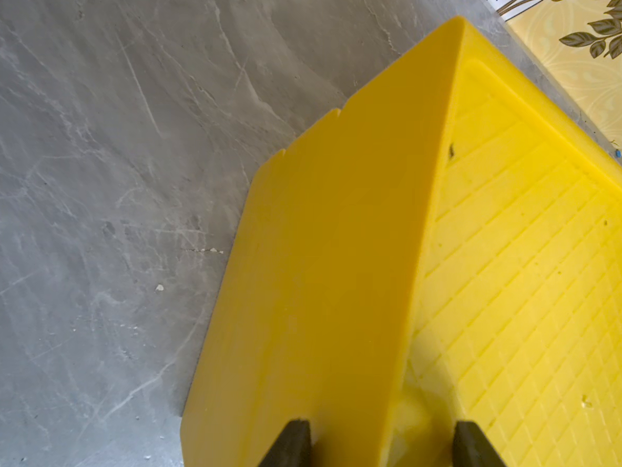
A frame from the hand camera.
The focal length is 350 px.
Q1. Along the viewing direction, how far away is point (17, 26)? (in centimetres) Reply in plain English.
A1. The estimated depth of point (17, 26) from the camera is 24.8 cm.

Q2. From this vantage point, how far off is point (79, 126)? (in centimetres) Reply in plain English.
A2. In camera coordinates, point (79, 126) has a depth of 25.7 cm.

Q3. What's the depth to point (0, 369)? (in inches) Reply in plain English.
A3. From the lens, point (0, 369) is about 9.3 in away.

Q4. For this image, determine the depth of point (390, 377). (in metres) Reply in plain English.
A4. The distance between the lens and point (390, 377) is 0.075 m.

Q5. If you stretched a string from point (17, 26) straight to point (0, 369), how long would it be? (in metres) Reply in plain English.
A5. The distance separating point (17, 26) and point (0, 369) is roughly 0.189 m.

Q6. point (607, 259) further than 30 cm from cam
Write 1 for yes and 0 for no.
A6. 0

